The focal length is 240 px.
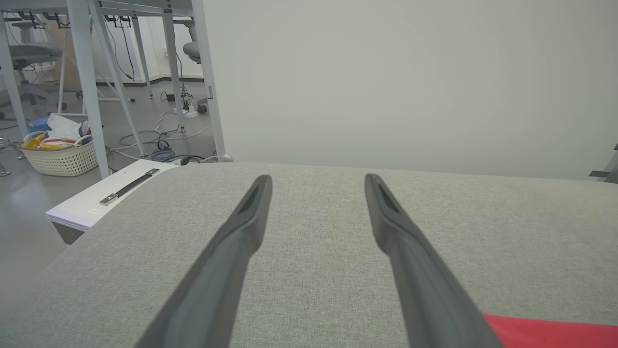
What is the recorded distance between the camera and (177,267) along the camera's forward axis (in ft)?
0.861

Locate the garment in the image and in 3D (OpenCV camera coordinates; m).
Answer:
(545, 331), at (0.217, 0.150, 0.197)

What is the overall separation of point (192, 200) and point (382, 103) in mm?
500

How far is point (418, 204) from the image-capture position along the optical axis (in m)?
0.364

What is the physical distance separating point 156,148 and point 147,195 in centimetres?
112.0

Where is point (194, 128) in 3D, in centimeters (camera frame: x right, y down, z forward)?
(-79.2, -26.7, 163.6)

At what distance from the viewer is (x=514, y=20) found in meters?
0.484

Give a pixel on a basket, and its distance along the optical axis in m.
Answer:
(58, 154), 0.959 m

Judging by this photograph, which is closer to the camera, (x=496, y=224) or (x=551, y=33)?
(x=496, y=224)

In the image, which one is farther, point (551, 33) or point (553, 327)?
point (551, 33)

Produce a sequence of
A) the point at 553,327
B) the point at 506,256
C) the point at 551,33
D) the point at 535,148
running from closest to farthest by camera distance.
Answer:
the point at 553,327 < the point at 506,256 < the point at 551,33 < the point at 535,148

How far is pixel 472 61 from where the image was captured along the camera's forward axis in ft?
1.768

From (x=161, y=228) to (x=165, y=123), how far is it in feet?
5.380

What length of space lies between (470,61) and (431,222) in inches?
17.33

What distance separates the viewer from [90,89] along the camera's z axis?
0.814m

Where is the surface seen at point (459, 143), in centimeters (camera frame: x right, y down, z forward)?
(42.3, -6.3, 64.7)

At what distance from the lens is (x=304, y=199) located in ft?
1.210

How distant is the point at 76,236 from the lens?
0.628 metres

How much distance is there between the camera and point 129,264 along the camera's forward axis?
266 millimetres
